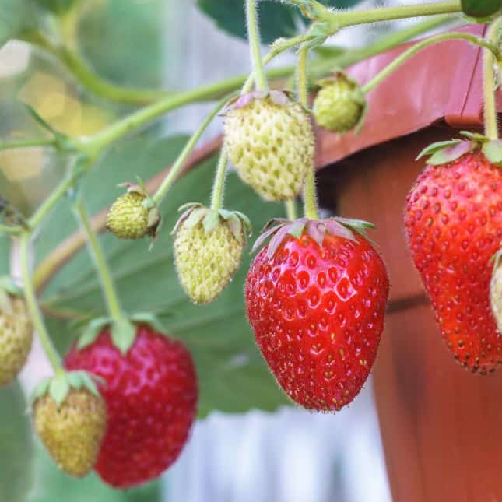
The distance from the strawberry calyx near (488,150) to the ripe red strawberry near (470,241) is 1.7 centimeters.
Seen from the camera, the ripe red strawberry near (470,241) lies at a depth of 26.5 centimeters.
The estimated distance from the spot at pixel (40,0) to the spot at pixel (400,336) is 13.1 centimeters.
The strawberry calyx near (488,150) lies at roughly 26.8 centimeters from the camera.
